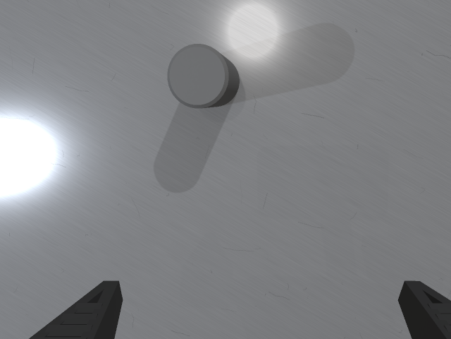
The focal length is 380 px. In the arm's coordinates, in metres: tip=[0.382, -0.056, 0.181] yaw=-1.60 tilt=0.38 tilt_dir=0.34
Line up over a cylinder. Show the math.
Cylinder: pixel (202, 77)
Spot straight below the gripper: (270, 198)
Gap right in the image ≈ -0.029 m
Gap up in the image ≈ 0.062 m
Image right, in the arm's axes = (cos(yaw), sin(yaw)) = (cos(-1.60), sin(-1.60)) = (-0.029, -1.000)
Image up, in the arm's axes = (-sin(yaw), cos(yaw)) = (1.000, -0.029)
Move = gap right × image right + gap up × image up = -0.029 × (-0.029, -1.000) + 0.062 × (1.000, -0.029) = (0.063, 0.027) m
Goal = tip + move = (0.382, -0.056) + (0.063, 0.027) = (0.445, -0.029) m
Distance to move = √(0.063² + 0.027²) = 0.069 m
Already lined up (within 0.02 m)? 0.069 ≥ 0.02, so no
